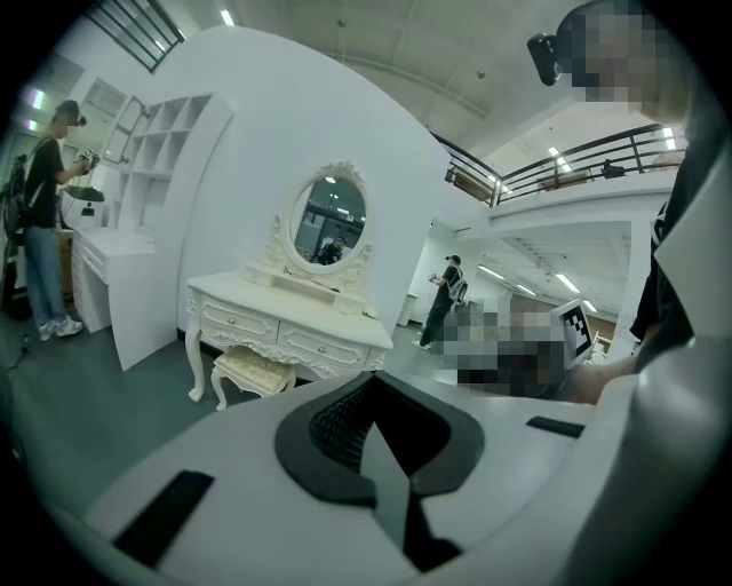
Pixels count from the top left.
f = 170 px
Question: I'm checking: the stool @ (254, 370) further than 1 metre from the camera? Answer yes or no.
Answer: no

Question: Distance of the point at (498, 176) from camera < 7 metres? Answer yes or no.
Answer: yes

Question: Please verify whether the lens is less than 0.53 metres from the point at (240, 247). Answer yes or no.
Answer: no

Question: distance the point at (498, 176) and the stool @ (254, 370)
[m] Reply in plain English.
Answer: Looks like 4.643 metres.

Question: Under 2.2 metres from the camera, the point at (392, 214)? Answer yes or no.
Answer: yes

